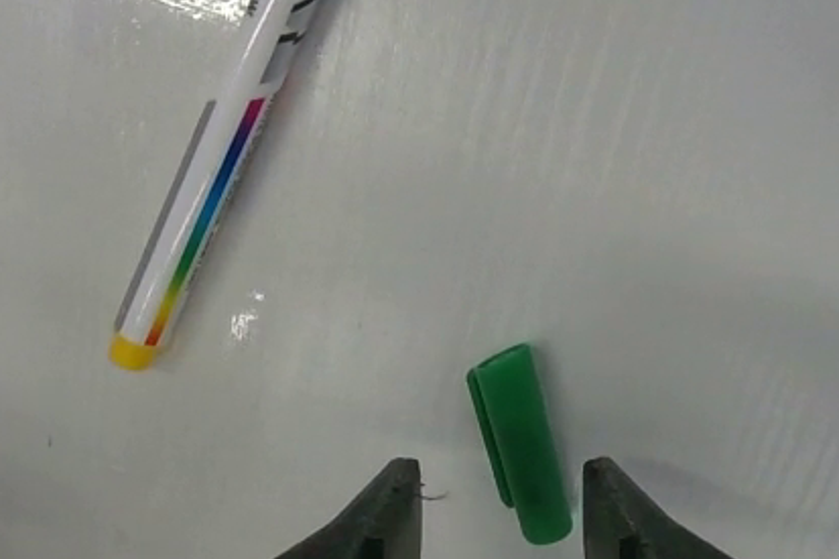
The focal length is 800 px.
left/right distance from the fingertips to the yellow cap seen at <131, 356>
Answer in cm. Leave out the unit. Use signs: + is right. -7.6
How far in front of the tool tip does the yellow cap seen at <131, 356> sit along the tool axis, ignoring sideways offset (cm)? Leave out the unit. 2.6
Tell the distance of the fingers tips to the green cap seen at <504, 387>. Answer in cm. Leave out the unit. 1.7
